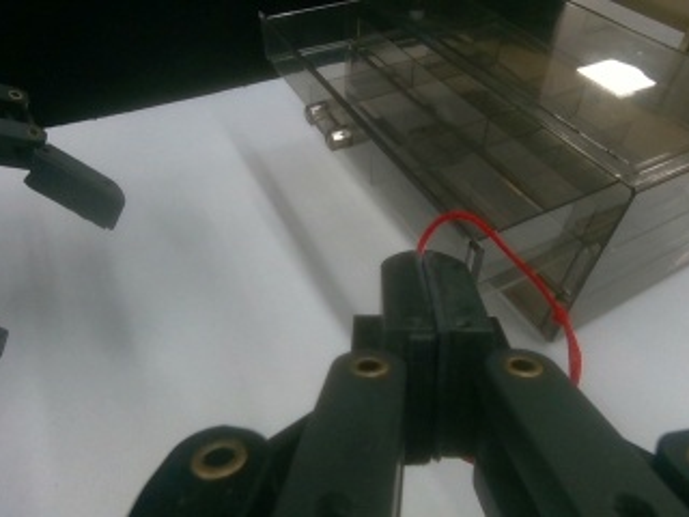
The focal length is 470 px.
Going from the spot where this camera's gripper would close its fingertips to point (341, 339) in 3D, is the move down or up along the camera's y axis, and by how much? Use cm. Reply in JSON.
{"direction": "down", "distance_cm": 3.6}

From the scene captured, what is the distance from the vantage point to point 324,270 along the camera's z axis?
0.280m

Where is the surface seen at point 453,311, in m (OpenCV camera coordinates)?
(0.020, 0.009, 0.083)

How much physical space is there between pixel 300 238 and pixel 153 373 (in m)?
0.114

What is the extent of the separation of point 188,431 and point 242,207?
15.0 cm

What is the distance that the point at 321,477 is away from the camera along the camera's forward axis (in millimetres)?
50

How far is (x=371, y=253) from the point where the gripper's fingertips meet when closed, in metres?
0.178

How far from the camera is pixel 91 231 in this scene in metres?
0.303

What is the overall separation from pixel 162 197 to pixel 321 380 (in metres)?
0.176

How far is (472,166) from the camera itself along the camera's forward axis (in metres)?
0.248

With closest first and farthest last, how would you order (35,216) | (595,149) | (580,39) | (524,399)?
1. (524,399)
2. (595,149)
3. (580,39)
4. (35,216)

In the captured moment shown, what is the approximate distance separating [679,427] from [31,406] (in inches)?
12.18

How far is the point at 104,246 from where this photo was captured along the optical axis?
295mm

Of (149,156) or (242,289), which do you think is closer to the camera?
(242,289)

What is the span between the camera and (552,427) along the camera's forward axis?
0.056m

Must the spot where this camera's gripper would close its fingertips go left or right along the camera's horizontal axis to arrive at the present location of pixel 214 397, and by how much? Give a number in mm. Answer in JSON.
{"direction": "left", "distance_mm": 79}

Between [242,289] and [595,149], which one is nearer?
[595,149]

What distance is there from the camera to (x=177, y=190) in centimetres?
32.9

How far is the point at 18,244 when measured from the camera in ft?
0.973

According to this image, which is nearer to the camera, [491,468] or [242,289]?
[491,468]

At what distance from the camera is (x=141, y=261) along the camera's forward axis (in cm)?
28.6

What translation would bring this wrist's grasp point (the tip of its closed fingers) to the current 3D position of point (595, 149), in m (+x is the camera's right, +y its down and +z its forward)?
(0.083, -0.050, 0.067)

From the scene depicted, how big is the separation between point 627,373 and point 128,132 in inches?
14.98

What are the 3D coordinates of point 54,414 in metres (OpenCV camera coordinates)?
(-0.133, 0.072, 0.224)

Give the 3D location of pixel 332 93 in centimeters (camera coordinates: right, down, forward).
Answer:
(-0.5, -7.9, 22.5)

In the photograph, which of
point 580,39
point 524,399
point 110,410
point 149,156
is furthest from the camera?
point 149,156

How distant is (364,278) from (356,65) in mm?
157
